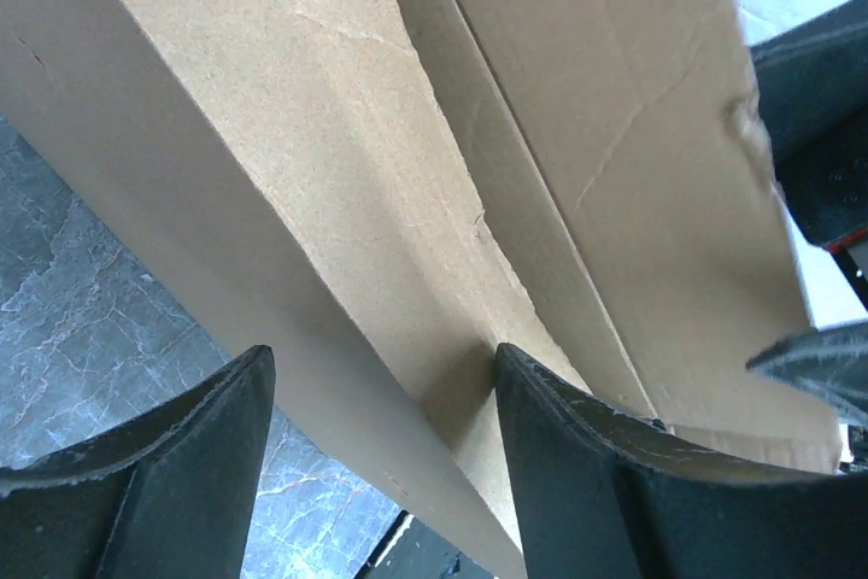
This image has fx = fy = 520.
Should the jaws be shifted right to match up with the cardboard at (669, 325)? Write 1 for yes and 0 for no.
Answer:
1
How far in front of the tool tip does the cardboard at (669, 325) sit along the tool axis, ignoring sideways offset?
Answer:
Roughly 2.6cm.
